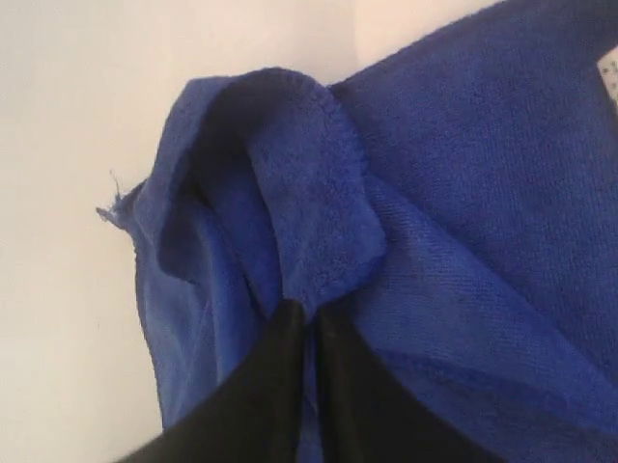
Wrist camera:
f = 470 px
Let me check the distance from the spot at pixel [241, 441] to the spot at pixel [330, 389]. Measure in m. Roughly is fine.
I get 0.03 m.

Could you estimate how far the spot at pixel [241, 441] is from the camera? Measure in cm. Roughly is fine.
I'd say 6 cm.

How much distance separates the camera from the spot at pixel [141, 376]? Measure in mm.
Estimated at 307 mm.

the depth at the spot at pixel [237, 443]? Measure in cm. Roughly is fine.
About 6 cm from the camera.

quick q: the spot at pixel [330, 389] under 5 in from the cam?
yes

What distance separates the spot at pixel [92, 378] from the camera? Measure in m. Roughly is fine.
Somewhere near 0.36 m.

